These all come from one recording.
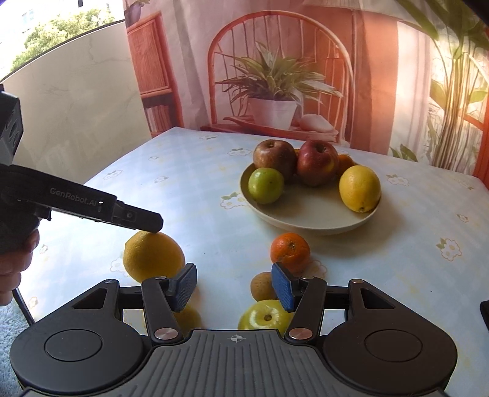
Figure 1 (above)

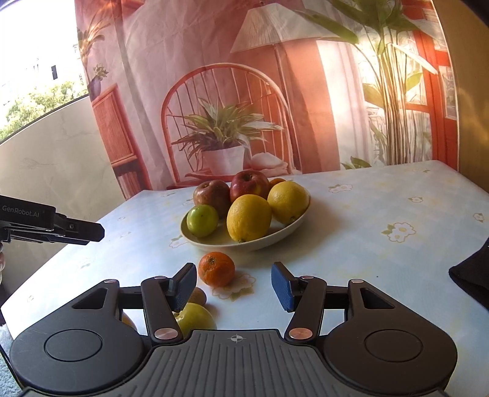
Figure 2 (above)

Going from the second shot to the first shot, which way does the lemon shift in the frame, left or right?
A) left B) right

B

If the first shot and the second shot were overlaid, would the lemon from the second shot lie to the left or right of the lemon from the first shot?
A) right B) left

B

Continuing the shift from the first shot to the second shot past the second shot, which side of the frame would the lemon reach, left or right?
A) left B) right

A

